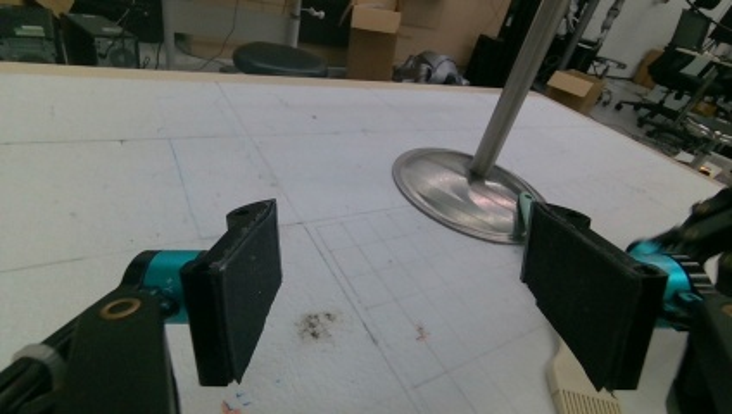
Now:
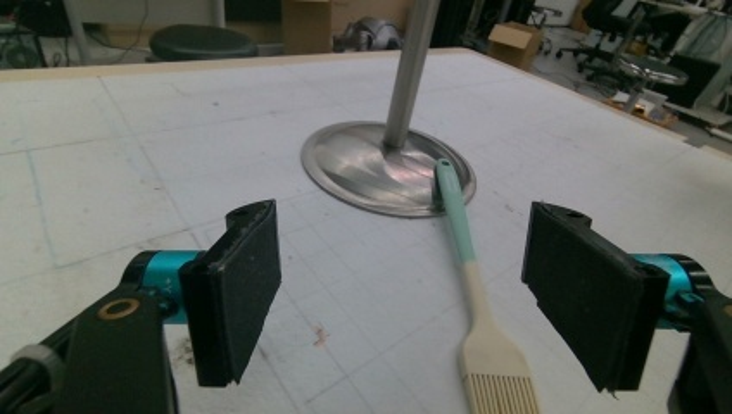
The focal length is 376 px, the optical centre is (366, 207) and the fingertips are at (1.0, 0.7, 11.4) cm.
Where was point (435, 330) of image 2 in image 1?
[524, 346]
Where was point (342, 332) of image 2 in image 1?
[440, 333]
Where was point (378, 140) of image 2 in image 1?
[462, 168]
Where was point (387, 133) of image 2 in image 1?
[476, 161]
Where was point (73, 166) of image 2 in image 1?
[204, 156]
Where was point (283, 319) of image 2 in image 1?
[389, 314]
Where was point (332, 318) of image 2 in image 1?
[430, 319]
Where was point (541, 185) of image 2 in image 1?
[617, 230]
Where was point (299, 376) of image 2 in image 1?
[405, 364]
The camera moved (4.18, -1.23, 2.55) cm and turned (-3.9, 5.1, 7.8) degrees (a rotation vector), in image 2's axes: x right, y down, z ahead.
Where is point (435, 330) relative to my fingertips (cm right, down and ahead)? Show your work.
In image 1: (524, 346)
Lens distortion: small
Without the rotation = (524, 346) rotated by (3.9, -5.1, -7.8) degrees = (498, 294)
Shift in x = 498 − 435 = 63 px
Pixels from centre = 498 − 366 = 132 px
Depth = (focal length × move right − pixels from centre × move ahead) / shift = (376 × 4.18 − 132 × 2.55) / 63 = (1571.68 − 336.6) / 63 = 1235.08 / 63 = 19.6 cm
Right of the camera = (x − centre x) × depth / focal length = (435 − 366) × 19.6 / 376 = 3.6 cm
Down from the camera = (y − centre y) × depth / focal length = (330 − 207) × 19.6 / 376 = 6.4 cm
Offset = (right, down, depth) − fingertips = (3.6, 6.4, 19.6) − (1.0, 0.7, 11.4) = (2.6, 5.7, 8.2) cm
Would closing now pinch that exact spot? no
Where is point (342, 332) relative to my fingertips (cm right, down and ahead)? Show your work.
In image 1: (440, 333)
Lens distortion: small
Without the rotation = (440, 333) rotated by (3.9, -5.1, -7.8) degrees = (419, 295)
Shift in x = 419 − 342 = 77 px
Pixels from centre = 419 − 366 = 53 px
Depth = (focal length × move right − pixels from centre × move ahead) / shift = (376 × 4.18 − 53 × 2.55) / 77 = (1571.68 − 135.15) / 77 = 1436.53 / 77 = 18.7 cm
Right of the camera = (x − centre x) × depth / focal length = (342 − 366) × 18.7 / 376 = -1.2 cm
Down from the camera = (y − centre y) × depth / focal length = (332 − 207) × 18.7 / 376 = 6.2 cm
Offset = (right, down, depth) − fingertips = (-1.2, 6.2, 18.7) − (1.0, 0.7, 11.4) = (-2.2, 5.5, 7.3) cm
Would closing now pinch that exact spot? no
